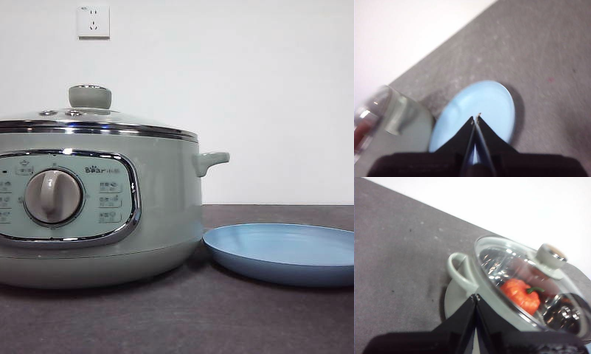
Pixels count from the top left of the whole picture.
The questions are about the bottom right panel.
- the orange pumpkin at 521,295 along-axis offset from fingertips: 14.9 centimetres
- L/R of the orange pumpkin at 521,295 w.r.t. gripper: Right
